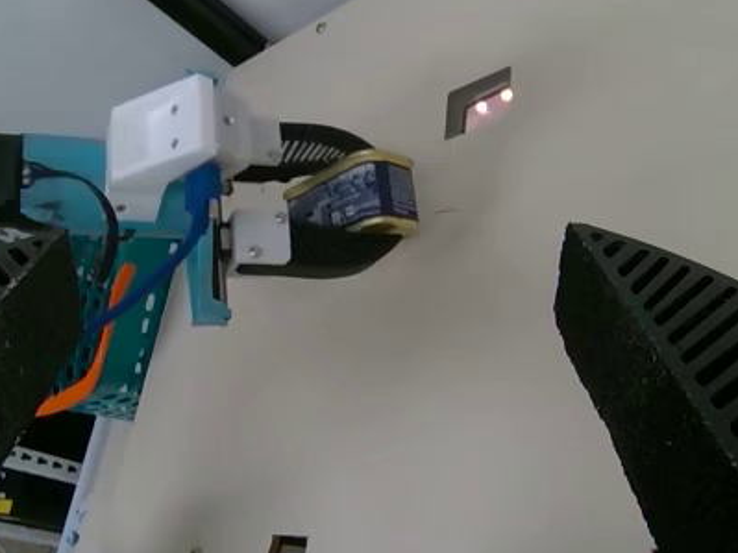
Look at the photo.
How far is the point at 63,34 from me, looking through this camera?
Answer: 0.99 m
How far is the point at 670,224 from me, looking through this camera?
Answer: 0.43 m
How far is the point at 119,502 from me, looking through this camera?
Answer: 0.70 m
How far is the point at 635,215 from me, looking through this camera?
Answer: 0.45 m
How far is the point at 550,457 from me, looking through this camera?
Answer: 0.43 m
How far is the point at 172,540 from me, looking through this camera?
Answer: 0.62 m
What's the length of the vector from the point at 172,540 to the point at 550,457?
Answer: 0.36 m
